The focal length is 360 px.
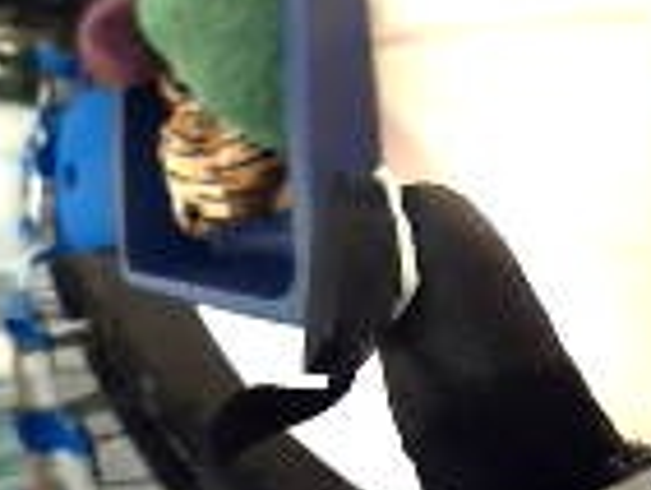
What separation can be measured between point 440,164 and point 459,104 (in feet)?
0.125

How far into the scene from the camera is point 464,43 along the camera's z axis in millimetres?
191

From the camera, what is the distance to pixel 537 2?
0.160m

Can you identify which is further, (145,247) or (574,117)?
(145,247)

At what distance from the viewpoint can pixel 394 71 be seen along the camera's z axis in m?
0.220

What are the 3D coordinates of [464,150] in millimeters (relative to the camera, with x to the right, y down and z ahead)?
(83, -54, 204)

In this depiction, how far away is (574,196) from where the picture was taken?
6.74 inches

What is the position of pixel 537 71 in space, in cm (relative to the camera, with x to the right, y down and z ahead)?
(12.1, -9.0, 17.0)

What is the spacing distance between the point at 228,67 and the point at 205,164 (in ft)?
0.305

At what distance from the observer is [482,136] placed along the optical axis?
19.6cm

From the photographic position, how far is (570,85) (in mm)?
161

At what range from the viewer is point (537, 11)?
0.529 feet

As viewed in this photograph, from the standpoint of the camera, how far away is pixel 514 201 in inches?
7.53

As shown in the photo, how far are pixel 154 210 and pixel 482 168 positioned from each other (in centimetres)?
26.9

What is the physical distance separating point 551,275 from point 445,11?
0.168 meters

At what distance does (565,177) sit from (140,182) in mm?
321

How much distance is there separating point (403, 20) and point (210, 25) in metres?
0.129

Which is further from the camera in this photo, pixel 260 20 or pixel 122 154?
pixel 122 154

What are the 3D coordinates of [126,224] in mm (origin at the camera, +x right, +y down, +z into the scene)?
(-176, -15, 290)

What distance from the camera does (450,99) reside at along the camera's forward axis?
7.97 inches
